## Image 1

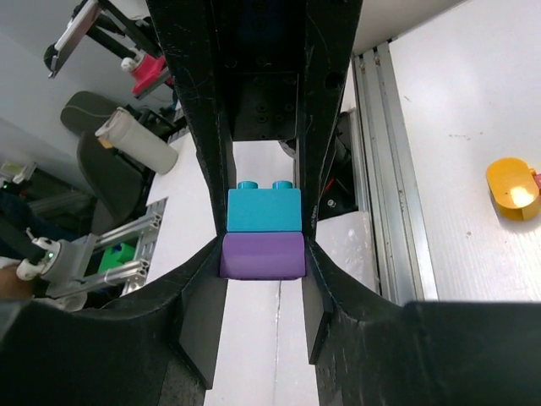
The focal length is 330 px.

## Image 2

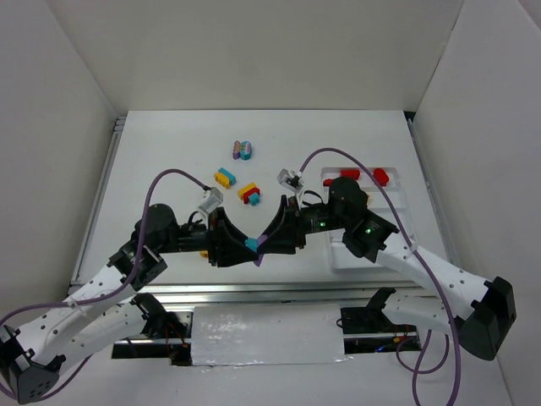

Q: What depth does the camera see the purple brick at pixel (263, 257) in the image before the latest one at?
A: 13.4 cm
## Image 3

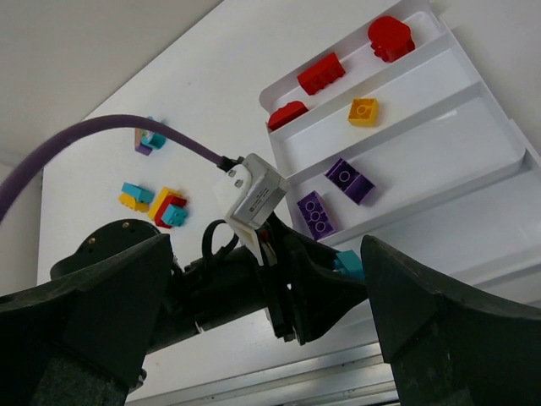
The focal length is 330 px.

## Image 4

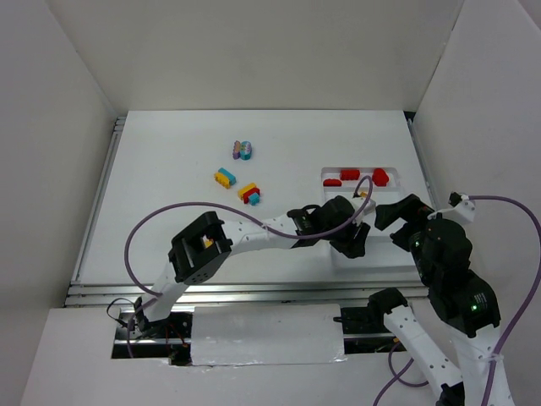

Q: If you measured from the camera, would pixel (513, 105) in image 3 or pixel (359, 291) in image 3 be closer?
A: pixel (359, 291) in image 3
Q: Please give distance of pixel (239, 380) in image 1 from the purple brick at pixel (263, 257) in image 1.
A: 40.3 cm
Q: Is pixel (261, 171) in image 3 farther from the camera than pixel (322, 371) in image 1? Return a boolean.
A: true
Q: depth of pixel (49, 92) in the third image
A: 78.7 cm
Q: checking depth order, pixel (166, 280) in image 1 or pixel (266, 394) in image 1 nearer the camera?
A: pixel (166, 280) in image 1
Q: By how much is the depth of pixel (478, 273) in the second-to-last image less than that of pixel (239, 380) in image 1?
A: 11.7 cm
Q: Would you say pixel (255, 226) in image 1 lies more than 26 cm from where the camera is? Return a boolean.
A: false
